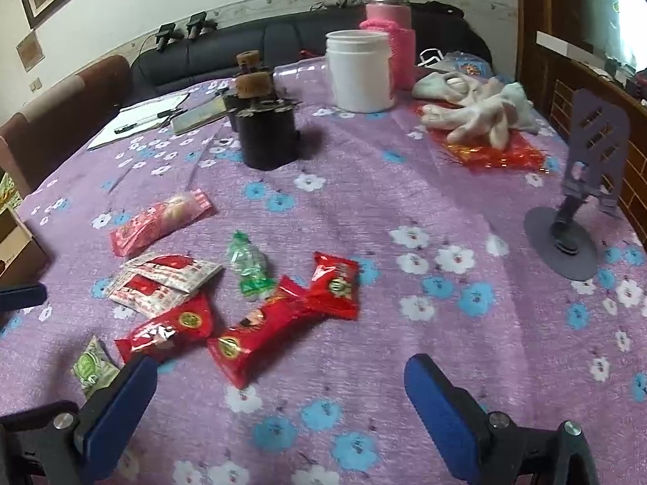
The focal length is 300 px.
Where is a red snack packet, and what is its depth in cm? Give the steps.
Location: (333, 283)
Opposite edges: (311, 281), (356, 289)
Size in the image = √((356 - 311)² + (289 - 281)²) = 46 px
True size ≈ 2.8 cm
Distance from the camera = focal length · true size / size in the image = 300 · 2.8 / 46 = 18.3 cm
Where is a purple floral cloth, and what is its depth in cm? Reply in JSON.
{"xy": [316, 470], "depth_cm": 12.1}
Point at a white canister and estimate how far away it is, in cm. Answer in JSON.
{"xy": [357, 55], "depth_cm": 28.5}
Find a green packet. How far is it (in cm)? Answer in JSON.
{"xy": [93, 367], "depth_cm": 16.0}
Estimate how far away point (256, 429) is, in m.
0.140
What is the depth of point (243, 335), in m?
0.158
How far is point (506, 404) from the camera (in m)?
0.115
